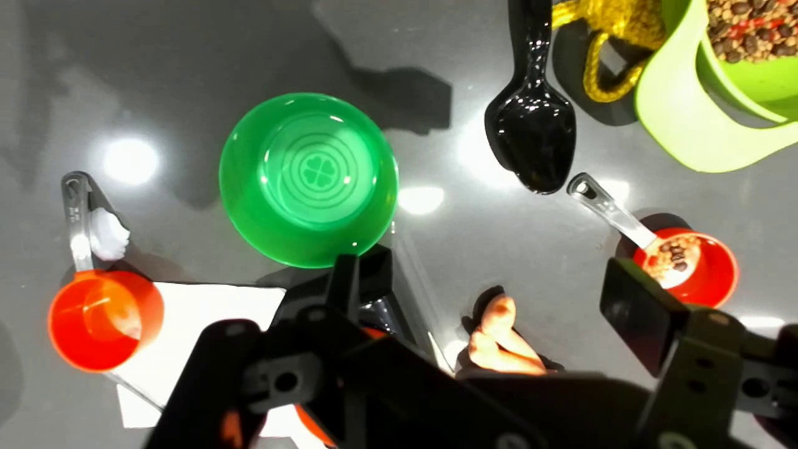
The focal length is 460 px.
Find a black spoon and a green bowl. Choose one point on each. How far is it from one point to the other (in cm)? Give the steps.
Black spoon: pixel (530, 119), depth ≈ 32.0 cm
Green bowl: pixel (308, 173), depth ≈ 34.1 cm
Offset across the image ≈ 16.3 cm
Depth offset = 34.1 - 32.0 = 2.1 cm
Straight-line distance = √(offset across the image² + depth offset²) = √(16.3² + 2.1²) = 16.4 cm
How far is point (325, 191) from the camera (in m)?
0.346
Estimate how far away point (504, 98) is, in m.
0.328
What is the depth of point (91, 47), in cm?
31.9
